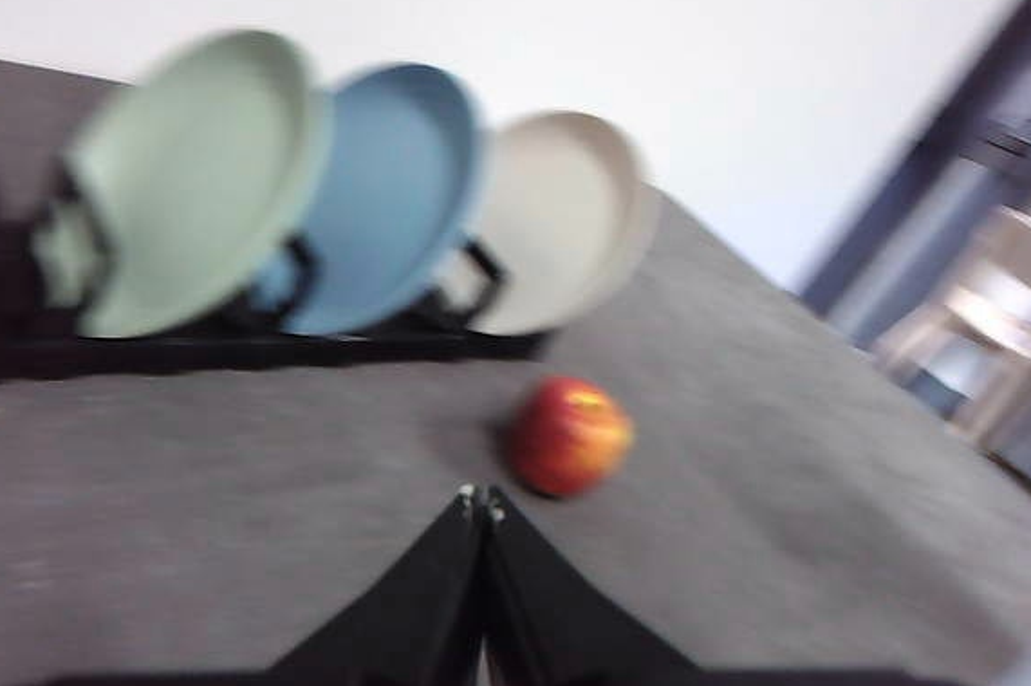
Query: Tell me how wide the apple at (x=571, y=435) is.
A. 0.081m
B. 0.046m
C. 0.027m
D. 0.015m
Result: A
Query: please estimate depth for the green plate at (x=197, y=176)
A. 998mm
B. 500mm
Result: B
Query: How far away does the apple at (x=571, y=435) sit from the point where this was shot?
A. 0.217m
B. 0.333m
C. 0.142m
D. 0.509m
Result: D
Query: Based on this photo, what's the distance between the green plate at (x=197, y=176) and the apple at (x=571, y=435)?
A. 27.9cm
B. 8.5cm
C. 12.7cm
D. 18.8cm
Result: A
